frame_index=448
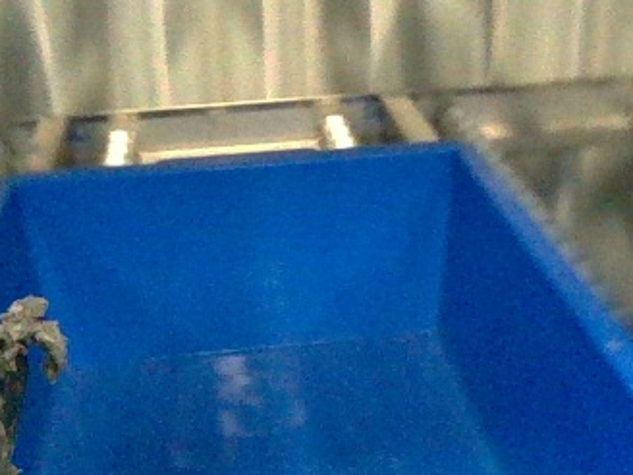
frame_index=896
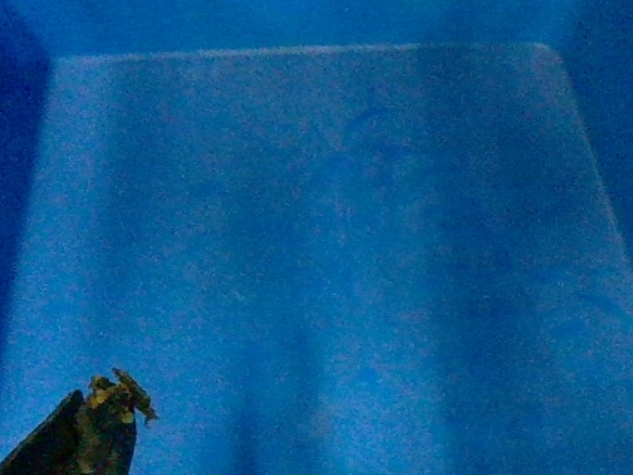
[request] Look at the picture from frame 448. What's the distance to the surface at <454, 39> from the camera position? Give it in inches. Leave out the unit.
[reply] 36.9
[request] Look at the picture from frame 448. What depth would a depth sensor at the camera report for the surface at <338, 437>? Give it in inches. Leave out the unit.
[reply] 23.0
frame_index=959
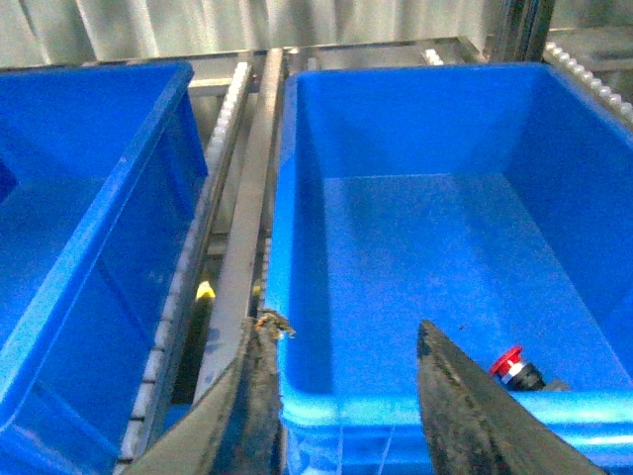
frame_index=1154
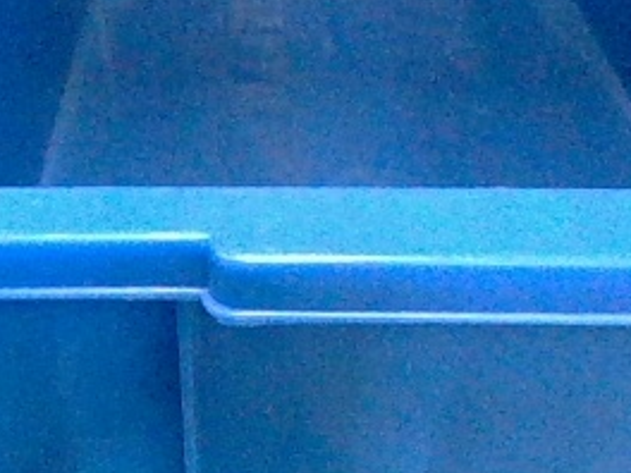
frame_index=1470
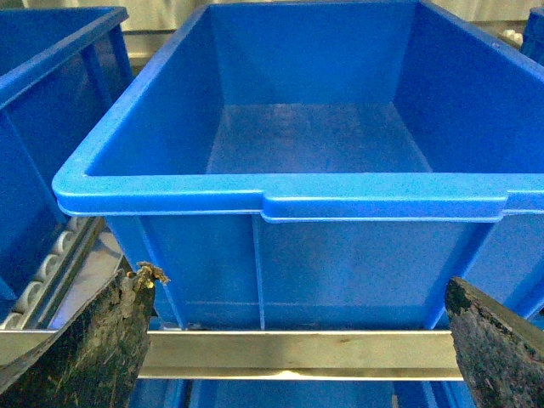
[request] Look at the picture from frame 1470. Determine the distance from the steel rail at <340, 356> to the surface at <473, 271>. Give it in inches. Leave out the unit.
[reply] 4.6
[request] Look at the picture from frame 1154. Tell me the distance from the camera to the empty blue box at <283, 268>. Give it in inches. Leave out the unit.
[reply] 6.4
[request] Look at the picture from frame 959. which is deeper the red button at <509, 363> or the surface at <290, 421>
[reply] red button at <509, 363>
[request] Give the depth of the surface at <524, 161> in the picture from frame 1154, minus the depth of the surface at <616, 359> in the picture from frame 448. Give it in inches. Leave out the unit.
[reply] 4.2
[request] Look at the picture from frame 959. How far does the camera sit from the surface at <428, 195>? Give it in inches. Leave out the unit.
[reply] 22.7
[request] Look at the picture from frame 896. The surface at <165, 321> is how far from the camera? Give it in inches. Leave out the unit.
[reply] 11.1
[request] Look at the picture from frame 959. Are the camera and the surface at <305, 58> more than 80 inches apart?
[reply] no
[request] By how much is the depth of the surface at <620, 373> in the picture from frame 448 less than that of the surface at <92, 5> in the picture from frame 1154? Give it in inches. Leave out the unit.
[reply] 9.4
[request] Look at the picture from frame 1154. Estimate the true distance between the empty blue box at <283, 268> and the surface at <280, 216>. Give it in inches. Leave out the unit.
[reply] 0.4
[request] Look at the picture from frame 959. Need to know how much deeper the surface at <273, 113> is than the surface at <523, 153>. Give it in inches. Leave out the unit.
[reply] 8.9
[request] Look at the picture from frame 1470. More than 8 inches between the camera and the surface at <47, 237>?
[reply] yes
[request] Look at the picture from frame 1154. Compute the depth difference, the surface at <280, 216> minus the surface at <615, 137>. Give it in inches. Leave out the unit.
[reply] -13.9
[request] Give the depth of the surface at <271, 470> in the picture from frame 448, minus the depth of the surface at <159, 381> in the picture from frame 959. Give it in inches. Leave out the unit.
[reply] 6.4
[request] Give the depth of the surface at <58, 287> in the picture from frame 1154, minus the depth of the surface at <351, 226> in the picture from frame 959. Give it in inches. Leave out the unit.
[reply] -14.8
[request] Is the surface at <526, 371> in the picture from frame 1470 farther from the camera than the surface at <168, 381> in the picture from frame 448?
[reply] no
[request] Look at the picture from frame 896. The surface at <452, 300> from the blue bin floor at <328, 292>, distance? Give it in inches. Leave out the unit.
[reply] 2.4
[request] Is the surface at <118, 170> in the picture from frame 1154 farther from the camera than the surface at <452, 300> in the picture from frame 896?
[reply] yes
